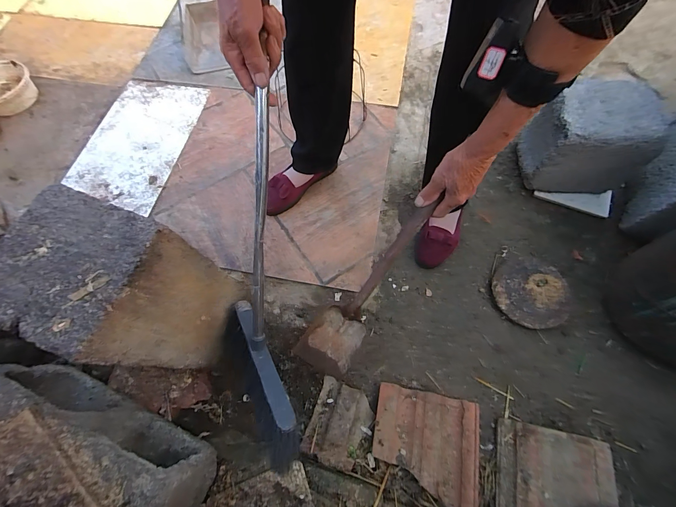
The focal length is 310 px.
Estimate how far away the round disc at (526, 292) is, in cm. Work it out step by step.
Edge pixels: (491, 291), (570, 291)
Actual size: about 19.2 cm
Size in pixels = 570 - 491 = 79 px
Depth = focal length * actual size / size in pixels = 310 * 19.2 / 79 = 75.3 cm
